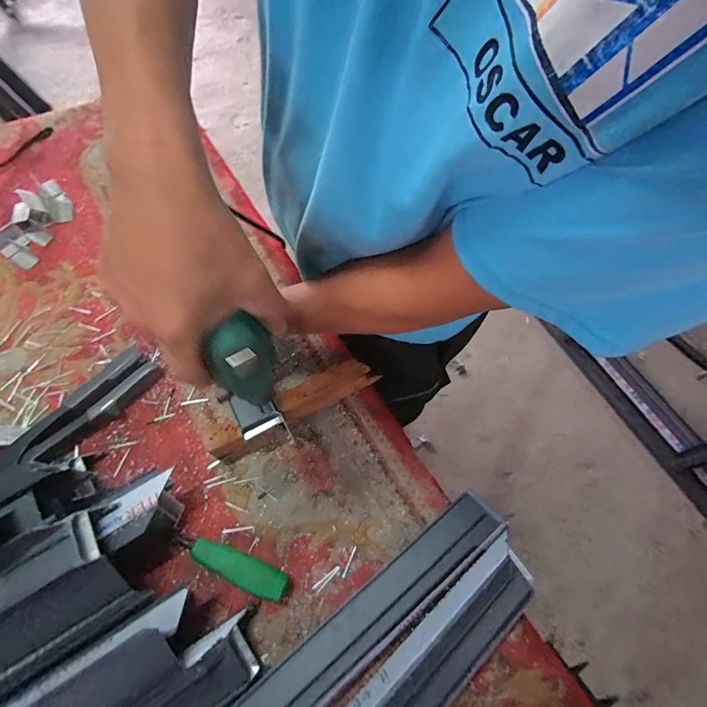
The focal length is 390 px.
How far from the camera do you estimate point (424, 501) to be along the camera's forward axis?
472 millimetres

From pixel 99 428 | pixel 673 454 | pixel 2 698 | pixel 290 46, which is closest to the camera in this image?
pixel 290 46

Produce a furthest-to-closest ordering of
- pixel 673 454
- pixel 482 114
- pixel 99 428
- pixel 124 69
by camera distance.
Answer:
pixel 673 454
pixel 99 428
pixel 124 69
pixel 482 114

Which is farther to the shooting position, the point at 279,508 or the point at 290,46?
the point at 279,508

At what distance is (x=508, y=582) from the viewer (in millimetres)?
416

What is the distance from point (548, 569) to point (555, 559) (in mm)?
45

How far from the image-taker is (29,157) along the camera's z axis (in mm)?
699

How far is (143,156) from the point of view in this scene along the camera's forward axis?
0.213m

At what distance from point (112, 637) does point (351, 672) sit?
220mm

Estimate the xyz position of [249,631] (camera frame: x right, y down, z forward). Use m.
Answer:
(-0.106, 0.284, 0.403)

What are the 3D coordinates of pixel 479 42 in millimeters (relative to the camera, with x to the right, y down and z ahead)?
(53, -131, 166)

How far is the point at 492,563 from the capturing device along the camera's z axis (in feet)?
1.382

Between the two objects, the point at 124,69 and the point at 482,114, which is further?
the point at 124,69

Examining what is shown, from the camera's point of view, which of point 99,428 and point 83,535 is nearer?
point 83,535

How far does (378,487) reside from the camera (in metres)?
0.478

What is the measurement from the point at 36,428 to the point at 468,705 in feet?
1.835

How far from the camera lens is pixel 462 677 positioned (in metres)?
0.384

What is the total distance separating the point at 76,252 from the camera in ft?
2.032

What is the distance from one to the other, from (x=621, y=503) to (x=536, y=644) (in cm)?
117.5

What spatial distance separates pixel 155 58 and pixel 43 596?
0.424m

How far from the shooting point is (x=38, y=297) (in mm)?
580

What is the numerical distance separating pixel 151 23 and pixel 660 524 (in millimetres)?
1713

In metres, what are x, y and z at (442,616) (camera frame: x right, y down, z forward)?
(0.091, 0.270, 0.404)
